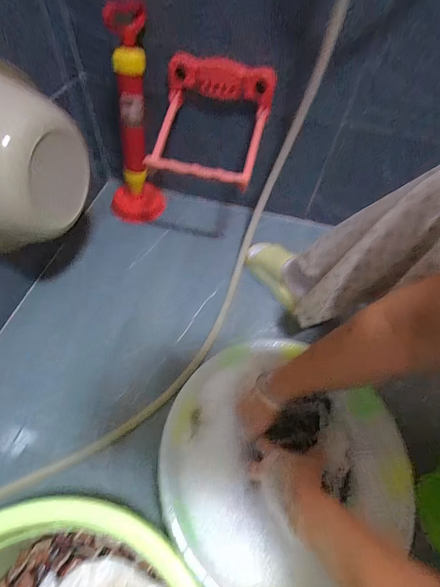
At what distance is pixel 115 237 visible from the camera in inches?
30.49

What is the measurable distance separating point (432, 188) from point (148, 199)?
0.65m

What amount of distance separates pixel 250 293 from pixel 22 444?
0.53 meters

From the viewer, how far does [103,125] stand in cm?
82.3

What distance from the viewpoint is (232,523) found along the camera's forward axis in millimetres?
408

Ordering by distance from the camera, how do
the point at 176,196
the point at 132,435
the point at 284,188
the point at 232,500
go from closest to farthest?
the point at 232,500, the point at 132,435, the point at 284,188, the point at 176,196

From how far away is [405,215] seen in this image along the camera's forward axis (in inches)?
15.39

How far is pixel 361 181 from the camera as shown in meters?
0.77

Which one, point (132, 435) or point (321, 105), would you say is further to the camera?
point (321, 105)

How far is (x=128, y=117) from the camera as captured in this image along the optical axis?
0.68m

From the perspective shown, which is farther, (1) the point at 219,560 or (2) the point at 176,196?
(2) the point at 176,196

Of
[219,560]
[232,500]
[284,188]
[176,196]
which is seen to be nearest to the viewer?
[219,560]

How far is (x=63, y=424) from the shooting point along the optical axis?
1.752 feet

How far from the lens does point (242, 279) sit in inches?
27.96

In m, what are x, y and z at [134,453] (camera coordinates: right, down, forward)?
(-0.150, 0.283, 0.522)

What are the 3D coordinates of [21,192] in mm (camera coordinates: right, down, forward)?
(-340, -174, 507)

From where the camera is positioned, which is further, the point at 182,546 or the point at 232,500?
the point at 232,500

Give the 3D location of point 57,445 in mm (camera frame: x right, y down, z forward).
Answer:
(-288, 269, 523)

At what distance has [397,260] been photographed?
0.43m

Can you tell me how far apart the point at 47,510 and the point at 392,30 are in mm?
869

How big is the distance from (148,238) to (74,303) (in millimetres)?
265

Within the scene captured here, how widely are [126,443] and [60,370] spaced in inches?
7.30

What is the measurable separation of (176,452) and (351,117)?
2.378 ft
